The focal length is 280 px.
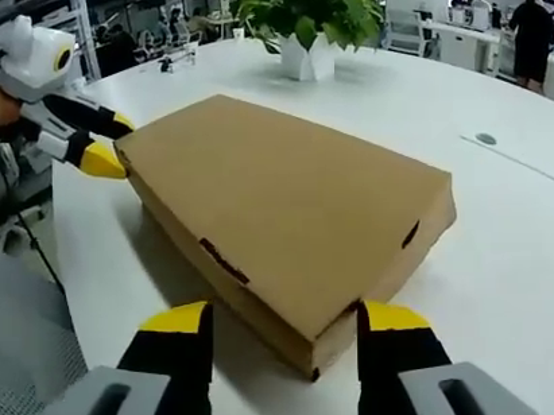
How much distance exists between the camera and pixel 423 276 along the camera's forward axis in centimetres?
21.9

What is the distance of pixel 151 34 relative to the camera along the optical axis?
476.0 centimetres

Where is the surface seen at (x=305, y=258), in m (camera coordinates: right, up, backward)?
(0.013, -0.023, -0.129)

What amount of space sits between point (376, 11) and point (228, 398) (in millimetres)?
776

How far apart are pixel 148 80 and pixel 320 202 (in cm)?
103.6

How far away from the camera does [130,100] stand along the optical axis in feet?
2.435

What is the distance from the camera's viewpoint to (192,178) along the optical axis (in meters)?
0.196

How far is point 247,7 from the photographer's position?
1.780 feet

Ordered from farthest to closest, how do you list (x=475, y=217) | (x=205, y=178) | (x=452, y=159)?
(x=452, y=159) → (x=475, y=217) → (x=205, y=178)

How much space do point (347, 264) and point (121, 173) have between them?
21.5cm

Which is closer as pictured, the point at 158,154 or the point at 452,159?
the point at 158,154

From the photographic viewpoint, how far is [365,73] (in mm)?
693

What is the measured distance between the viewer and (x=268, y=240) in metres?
0.140

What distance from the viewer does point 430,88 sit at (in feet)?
1.914

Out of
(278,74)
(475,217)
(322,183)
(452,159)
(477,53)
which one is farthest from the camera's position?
(477,53)

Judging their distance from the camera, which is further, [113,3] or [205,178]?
[113,3]

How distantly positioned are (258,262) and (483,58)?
11.365 feet

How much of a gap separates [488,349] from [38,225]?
7.387ft

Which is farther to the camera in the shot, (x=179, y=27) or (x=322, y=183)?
(x=179, y=27)

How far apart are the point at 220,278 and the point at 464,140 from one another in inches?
17.16

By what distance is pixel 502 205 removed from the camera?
264 mm

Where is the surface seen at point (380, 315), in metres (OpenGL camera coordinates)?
(0.038, -0.041, -0.094)

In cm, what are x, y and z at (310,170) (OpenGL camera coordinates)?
(2.2, 2.4, -18.0)
